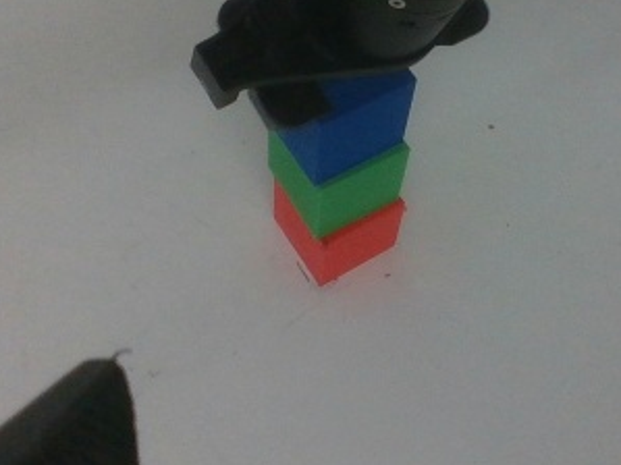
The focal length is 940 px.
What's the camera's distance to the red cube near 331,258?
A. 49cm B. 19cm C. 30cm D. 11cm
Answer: A.
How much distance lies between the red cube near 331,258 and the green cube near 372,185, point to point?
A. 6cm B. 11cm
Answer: A.
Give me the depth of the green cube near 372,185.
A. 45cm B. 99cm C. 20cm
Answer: A.
